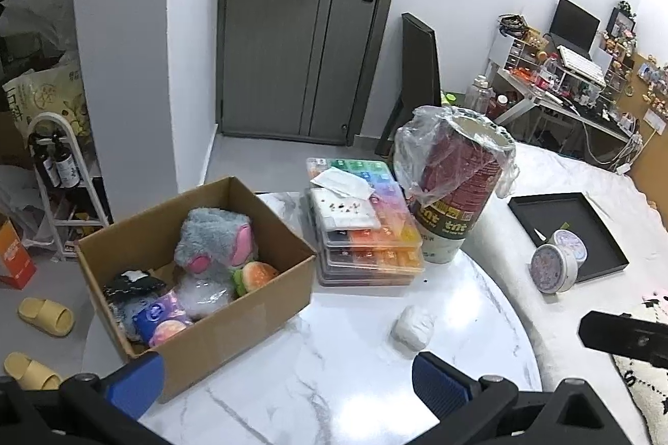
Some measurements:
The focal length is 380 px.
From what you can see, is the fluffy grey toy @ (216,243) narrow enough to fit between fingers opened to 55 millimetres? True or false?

False

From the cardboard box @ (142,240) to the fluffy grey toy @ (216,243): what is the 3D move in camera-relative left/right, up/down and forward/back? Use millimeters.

right 90, then down 5, then back 18

